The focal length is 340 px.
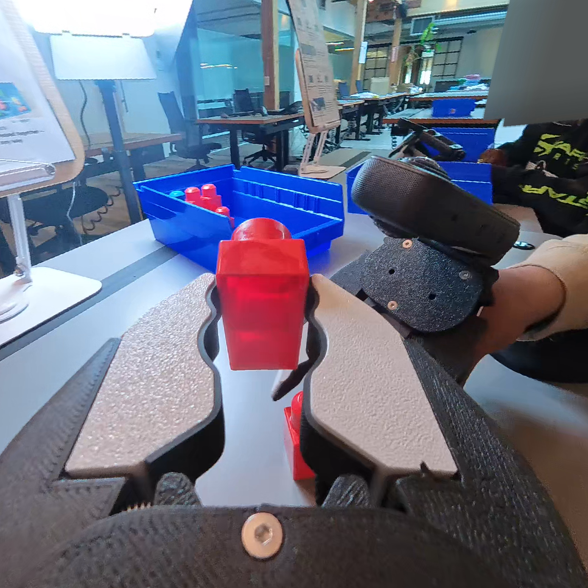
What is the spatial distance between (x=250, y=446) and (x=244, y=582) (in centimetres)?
22.4

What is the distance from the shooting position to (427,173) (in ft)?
0.460

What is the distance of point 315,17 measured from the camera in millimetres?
1172

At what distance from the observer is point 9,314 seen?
1.253ft

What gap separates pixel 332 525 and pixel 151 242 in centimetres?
62.5

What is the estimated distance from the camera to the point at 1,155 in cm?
34.6

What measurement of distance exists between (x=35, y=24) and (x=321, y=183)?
0.545 m

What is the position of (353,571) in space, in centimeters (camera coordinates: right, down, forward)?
(0.8, 3.8, 4.6)

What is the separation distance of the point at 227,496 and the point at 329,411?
188mm

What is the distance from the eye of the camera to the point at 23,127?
1.209ft

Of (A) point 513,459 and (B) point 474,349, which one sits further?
(B) point 474,349

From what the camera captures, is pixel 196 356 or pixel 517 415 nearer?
pixel 196 356

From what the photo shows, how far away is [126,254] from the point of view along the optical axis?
55.6 centimetres

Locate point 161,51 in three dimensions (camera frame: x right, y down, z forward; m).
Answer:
(-0.256, -0.456, 0.635)

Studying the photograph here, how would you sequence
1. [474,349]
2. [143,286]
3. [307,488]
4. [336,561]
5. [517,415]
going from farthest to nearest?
1. [143,286]
2. [517,415]
3. [307,488]
4. [474,349]
5. [336,561]

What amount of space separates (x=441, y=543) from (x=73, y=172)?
20.44 inches

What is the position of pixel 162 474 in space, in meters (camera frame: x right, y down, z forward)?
(-0.025, 0.034, 0.062)

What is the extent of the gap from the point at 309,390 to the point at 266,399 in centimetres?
22.6

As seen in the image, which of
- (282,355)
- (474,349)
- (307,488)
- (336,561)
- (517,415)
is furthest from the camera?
(517,415)

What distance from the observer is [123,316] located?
396 millimetres

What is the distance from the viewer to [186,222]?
1.594 feet

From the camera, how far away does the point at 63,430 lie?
64 mm
